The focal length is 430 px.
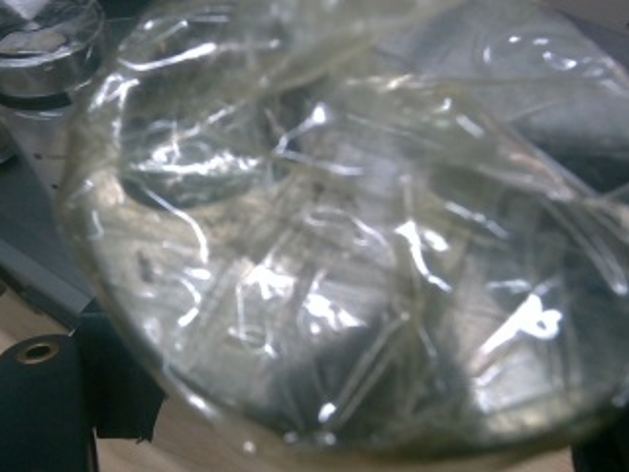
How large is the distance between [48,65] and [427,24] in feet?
0.49

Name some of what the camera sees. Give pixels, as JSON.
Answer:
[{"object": "clear jar", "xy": [370, 236]}]

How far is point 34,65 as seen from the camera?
140 mm

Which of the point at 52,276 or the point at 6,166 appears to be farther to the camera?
the point at 6,166

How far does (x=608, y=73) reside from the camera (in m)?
0.17

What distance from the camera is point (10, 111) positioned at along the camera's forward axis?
0.511ft

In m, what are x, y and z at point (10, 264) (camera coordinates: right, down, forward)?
(-0.141, 0.013, 0.186)

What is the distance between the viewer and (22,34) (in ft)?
0.49

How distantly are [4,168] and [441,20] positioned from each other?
24.5cm

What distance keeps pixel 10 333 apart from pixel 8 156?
0.454ft

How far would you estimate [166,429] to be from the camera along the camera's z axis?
27.3cm

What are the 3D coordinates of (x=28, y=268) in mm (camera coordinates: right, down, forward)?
(-132, 15, 186)

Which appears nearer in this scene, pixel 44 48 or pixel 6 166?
pixel 44 48

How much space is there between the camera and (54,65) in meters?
0.14

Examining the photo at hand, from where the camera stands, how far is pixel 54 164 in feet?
0.57

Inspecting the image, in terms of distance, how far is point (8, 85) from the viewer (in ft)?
0.48

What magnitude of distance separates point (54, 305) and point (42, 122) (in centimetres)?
9.0
